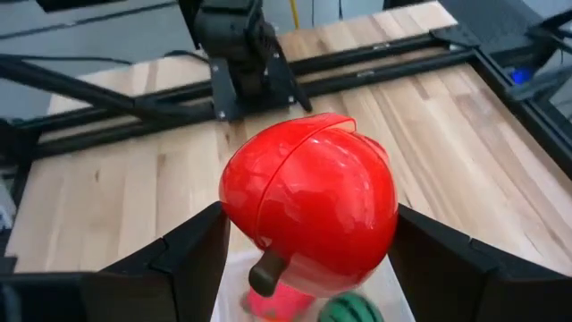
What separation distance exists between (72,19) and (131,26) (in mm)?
555

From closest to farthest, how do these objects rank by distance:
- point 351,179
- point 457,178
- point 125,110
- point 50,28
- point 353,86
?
1. point 351,179
2. point 457,178
3. point 125,110
4. point 353,86
5. point 50,28

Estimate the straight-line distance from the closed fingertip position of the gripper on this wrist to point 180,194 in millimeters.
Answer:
328

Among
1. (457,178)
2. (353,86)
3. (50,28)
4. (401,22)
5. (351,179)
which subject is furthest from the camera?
(50,28)

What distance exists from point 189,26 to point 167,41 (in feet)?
4.97

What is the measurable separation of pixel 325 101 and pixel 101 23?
258.0 centimetres

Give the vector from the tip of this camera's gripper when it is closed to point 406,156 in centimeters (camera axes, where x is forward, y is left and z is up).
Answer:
(29.1, -15.7, 2.9)

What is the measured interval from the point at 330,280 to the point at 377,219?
0.068 ft

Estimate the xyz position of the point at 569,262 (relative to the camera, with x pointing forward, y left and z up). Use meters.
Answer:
(0.313, -0.310, -0.107)

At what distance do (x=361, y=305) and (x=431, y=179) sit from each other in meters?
0.20

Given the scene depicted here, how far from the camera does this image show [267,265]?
0.07 m

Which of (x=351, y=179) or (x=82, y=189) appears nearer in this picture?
(x=351, y=179)

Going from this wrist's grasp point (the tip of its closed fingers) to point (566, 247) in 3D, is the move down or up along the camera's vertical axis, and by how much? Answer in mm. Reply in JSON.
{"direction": "down", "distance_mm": 75}

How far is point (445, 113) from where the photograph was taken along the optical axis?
0.43 m

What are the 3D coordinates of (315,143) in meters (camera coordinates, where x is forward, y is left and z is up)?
(0.083, -0.009, 0.006)

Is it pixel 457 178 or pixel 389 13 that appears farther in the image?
pixel 389 13

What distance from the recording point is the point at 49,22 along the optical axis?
225.9 centimetres

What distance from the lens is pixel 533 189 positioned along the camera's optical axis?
14.15 inches

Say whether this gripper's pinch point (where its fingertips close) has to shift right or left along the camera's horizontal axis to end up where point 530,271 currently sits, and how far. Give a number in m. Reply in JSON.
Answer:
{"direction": "right", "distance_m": 0.041}

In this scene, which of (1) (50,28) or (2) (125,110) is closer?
(2) (125,110)

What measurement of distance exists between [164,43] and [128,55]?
260mm

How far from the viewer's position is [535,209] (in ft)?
1.13

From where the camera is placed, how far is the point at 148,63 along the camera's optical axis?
553mm

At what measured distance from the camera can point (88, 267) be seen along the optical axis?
0.35 metres

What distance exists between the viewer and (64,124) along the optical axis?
0.47 m

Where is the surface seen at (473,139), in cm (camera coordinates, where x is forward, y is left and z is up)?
(40.5, -26.5, 3.4)

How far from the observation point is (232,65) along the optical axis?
1.311ft
